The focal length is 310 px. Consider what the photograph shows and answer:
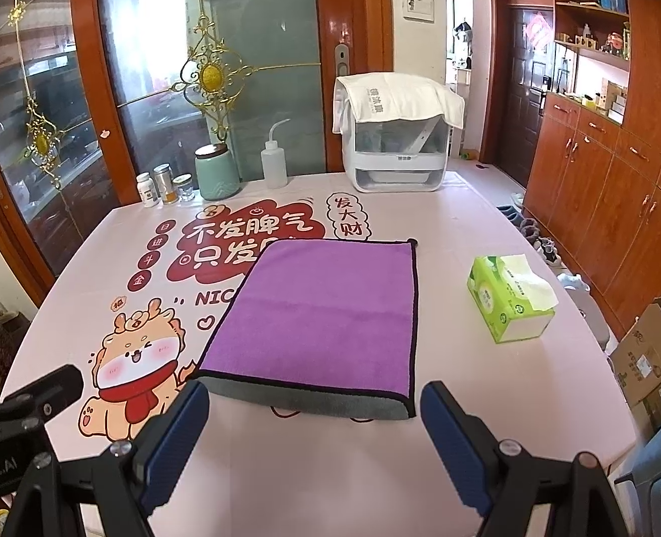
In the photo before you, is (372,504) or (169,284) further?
(169,284)

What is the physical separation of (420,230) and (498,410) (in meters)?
0.402

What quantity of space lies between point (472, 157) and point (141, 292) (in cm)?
351.5

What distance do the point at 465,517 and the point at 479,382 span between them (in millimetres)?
183

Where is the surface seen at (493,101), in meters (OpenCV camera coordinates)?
(1.728, -1.804, 2.577)

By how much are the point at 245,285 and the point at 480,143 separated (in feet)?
11.357

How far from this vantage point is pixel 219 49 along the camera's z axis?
24.89 inches

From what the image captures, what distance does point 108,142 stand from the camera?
699 mm

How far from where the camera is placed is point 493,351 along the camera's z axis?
39.6 cm

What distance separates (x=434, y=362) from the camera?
0.390 m

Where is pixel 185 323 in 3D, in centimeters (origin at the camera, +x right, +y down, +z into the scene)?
(-23.4, 8.5, 45.2)

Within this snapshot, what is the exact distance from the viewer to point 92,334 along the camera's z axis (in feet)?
1.411

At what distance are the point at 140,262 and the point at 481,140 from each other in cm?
353.6

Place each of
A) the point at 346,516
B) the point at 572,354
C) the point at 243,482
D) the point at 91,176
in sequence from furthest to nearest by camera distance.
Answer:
the point at 91,176, the point at 572,354, the point at 243,482, the point at 346,516

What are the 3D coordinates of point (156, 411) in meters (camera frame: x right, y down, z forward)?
(-0.233, 0.187, 0.331)

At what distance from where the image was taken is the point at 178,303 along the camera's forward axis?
486mm

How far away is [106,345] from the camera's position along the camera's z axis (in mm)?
413

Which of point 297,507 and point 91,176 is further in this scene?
point 91,176

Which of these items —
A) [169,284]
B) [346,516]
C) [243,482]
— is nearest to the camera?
[346,516]

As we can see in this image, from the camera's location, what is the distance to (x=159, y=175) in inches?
29.21

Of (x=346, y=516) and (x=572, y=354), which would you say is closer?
(x=346, y=516)

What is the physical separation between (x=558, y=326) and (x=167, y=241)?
2.689 feet

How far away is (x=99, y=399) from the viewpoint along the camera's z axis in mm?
334
